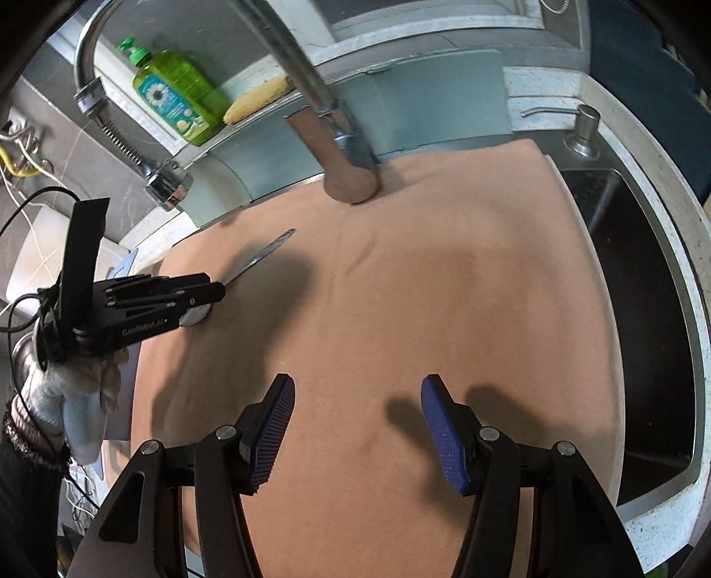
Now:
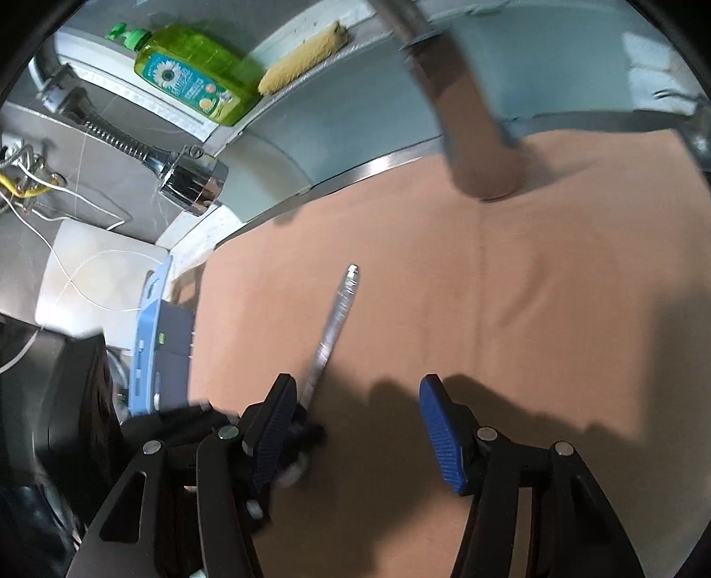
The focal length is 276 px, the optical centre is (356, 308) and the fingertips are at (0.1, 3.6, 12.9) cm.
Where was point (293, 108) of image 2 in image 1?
[246, 138]
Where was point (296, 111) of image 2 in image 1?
[247, 141]
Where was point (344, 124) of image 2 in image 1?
[280, 153]
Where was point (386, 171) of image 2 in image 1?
[300, 187]
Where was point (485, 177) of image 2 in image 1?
[347, 188]
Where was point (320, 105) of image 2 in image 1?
[266, 137]
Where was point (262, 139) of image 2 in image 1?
[220, 160]
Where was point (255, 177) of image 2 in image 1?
[211, 189]
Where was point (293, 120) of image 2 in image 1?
[244, 147]
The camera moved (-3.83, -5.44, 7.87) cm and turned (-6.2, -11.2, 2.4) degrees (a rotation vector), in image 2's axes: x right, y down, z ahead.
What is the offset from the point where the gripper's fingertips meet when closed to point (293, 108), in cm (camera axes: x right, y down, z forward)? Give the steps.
Match in image 1: (246, 138)
Lens distortion: too large to triangulate
Estimated depth ≈ 18.7 cm
Right of the camera ≈ -5.4 cm
Down from the camera ≈ -17.2 cm
Offset = (right, down, depth) - fingertips = (-5.4, -17.2, 18.7) - (0.1, 3.6, 12.9) = (-5.5, -20.8, 5.8) cm
Between the fingers? no
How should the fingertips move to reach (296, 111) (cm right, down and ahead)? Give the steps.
Match in image 1: (247, 141)
Lens distortion: too large to triangulate
Estimated depth ≈ 19.0 cm
Right of the camera ≈ -5.2 cm
Down from the camera ≈ -17.1 cm
Offset = (right, down, depth) - fingertips = (-5.2, -17.1, 19.0) - (0.1, 3.6, 12.9) = (-5.3, -20.7, 6.1) cm
Between the fingers? no
